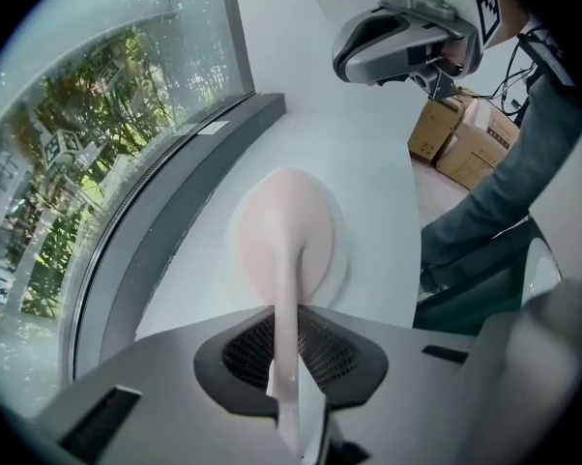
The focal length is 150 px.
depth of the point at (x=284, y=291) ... 9.8 cm.
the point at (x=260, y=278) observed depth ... 11.0 cm.
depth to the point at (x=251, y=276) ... 11.2 cm.
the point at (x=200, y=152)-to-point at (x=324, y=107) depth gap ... 13.5 cm.
